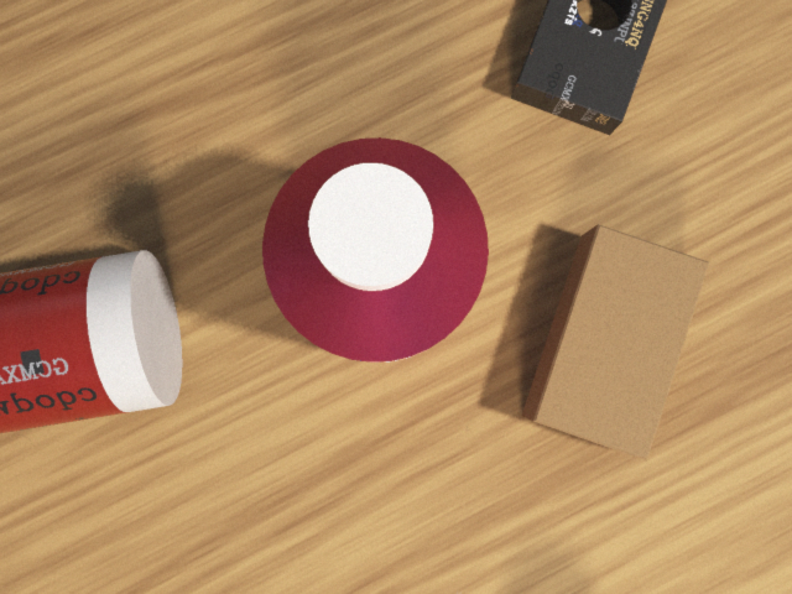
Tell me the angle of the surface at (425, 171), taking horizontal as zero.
53°
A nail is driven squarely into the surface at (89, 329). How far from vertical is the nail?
2°
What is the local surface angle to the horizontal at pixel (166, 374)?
90°
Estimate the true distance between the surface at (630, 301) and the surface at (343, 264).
14.6 centimetres
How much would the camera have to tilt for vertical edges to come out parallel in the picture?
85°
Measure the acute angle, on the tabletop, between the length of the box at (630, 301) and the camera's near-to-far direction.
19°
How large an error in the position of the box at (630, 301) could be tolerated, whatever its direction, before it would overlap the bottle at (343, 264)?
3.8 centimetres
